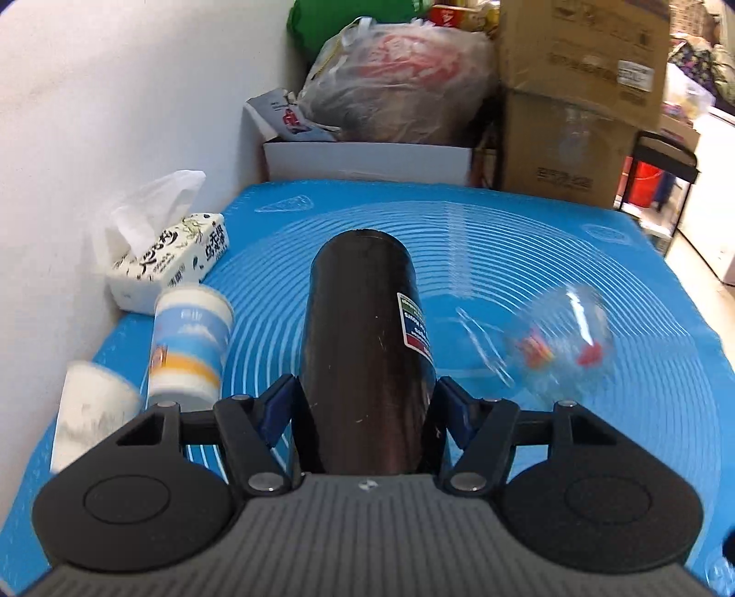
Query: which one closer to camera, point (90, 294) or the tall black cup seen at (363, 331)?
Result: the tall black cup seen at (363, 331)
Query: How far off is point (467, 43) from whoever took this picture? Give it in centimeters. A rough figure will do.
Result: 48 centimeters
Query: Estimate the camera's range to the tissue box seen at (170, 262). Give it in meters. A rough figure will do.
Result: 0.28 meters
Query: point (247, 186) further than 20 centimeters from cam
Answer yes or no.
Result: yes
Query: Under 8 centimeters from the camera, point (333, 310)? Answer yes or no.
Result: no
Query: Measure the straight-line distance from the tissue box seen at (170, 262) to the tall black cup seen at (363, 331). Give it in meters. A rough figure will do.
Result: 0.24 meters
